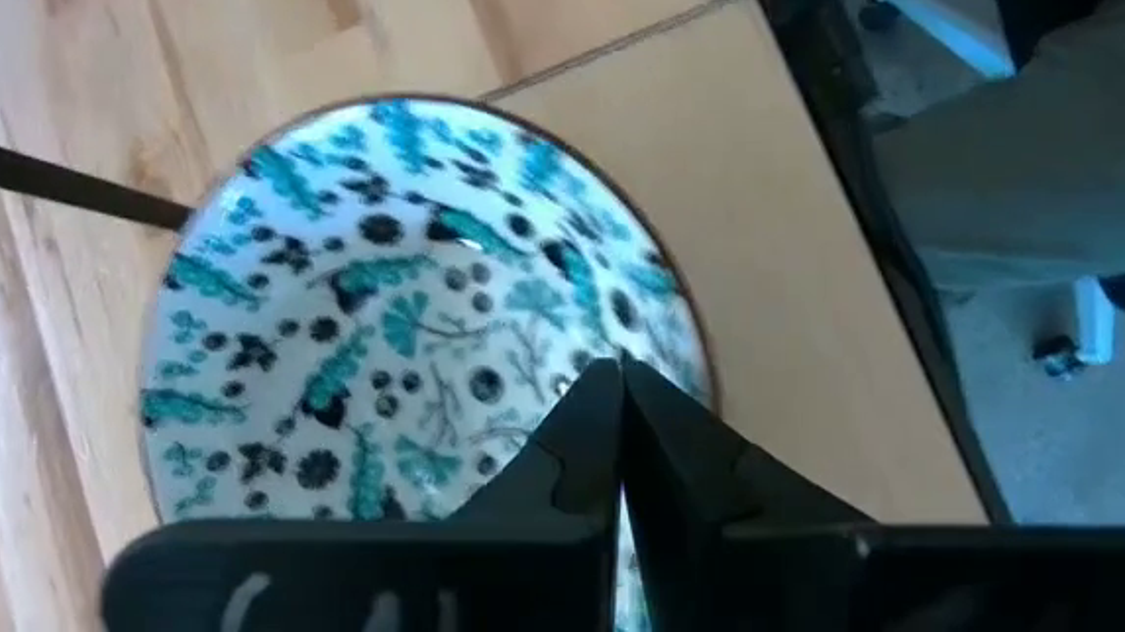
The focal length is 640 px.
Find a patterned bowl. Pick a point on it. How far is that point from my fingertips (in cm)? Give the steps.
Where the fingertips would meet: at (629, 397), depth ~ 11.0 cm
Patterned bowl: at (419, 262), depth ~ 15.6 cm
Ahead = object depth - fingertip depth = 15.6 - 11.0 = 4.6 cm
Right of the fingertips ~ -4.7 cm
Down from the fingertips ~ -2.5 cm
Distance = sqrt(ahead**2 + right**2 + down**2) = sqrt(4.6**2 + (-4.7)**2 + (-2.5)**2) = 7.0 cm
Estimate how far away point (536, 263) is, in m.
0.150
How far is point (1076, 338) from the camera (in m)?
0.915
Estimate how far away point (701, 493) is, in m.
0.064
